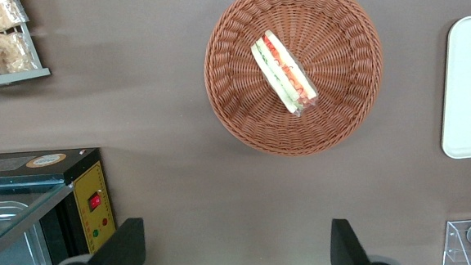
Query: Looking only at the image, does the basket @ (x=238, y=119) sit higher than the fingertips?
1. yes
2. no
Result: 1
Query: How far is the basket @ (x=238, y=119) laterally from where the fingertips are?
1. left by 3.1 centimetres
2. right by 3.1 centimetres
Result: 1
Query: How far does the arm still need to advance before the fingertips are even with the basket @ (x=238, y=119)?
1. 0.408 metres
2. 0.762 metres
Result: 1
